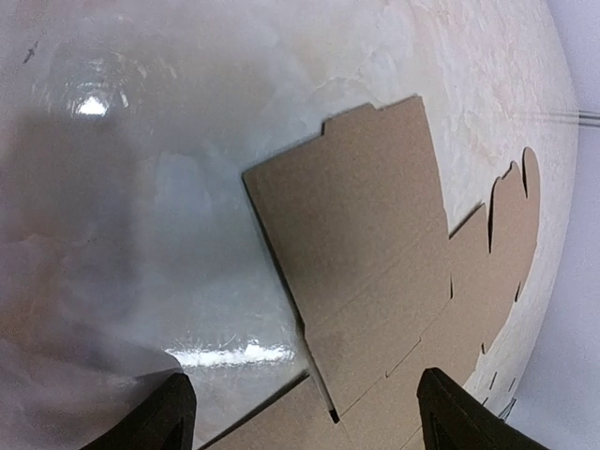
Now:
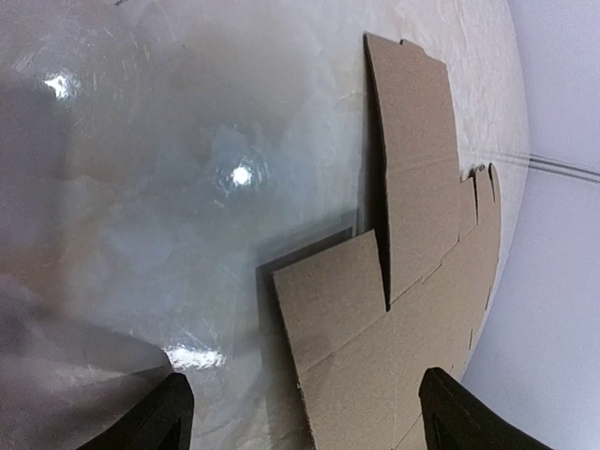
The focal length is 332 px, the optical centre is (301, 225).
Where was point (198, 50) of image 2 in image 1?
[119, 80]
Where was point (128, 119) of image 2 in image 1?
[60, 172]
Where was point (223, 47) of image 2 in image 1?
[148, 69]
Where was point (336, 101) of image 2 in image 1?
[310, 93]
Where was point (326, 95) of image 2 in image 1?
[295, 88]
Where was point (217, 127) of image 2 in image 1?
[158, 157]
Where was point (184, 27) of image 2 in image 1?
[99, 62]
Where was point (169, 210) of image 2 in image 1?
[123, 253]
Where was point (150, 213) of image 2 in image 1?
[104, 259]
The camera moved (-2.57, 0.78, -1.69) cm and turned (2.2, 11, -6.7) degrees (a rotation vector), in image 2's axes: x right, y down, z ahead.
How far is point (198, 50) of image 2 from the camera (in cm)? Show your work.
Same point in image 1: (119, 80)
Lens distortion: too large to triangulate
Depth ≈ 7.8 cm
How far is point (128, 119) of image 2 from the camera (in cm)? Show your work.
Same point in image 1: (60, 172)
Lens distortion: too large to triangulate
Depth ≈ 7.0 cm
